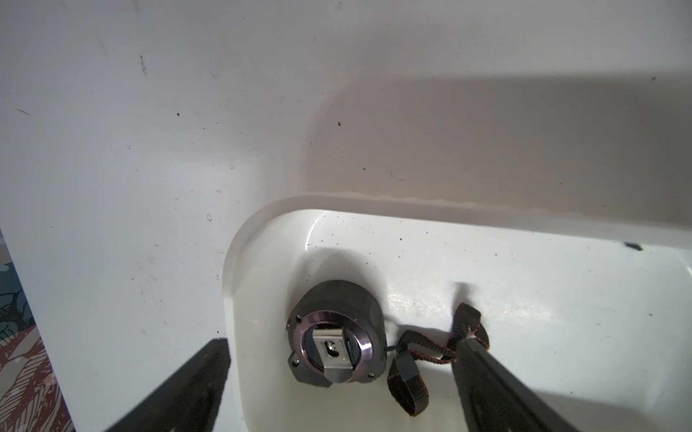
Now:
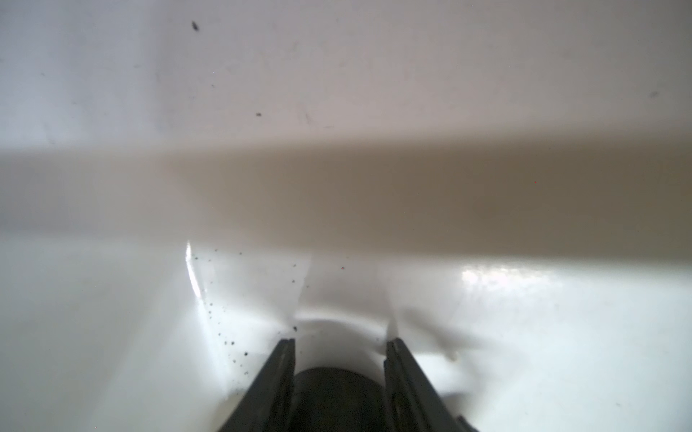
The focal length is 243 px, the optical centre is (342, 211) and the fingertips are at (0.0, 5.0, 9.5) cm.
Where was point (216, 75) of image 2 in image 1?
[345, 148]
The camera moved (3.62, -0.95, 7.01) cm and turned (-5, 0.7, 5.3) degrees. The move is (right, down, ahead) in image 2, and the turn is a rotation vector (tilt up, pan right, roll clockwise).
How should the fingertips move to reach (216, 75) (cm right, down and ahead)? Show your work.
In image 1: (345, 148)
Lens distortion: small
Without the rotation = (345, 148) rotated by (5, -0.7, -5.3) degrees = (335, 125)
Parallax in x = 335 − 216 = 119 px
Pixels from centre = 335 − 342 = -7 px
Depth = (focal length × move right − pixels from centre × move ahead) / parallax = (243 × 3.62 − (-7) × 7.01) / 119 = (879.66 − (-49.07)) / 119 = 928.73 / 119 = 7.8 cm
Right of the camera ≈ -4.0 cm
Down from the camera ≈ -4.1 cm
From the fingertips = (right, down, depth) − fingertips = (-4.0, -4.1, 7.8) − (0.0, 5.0, 9.5) = (-4.0, -9.1, -1.7) cm
Between the fingers? no
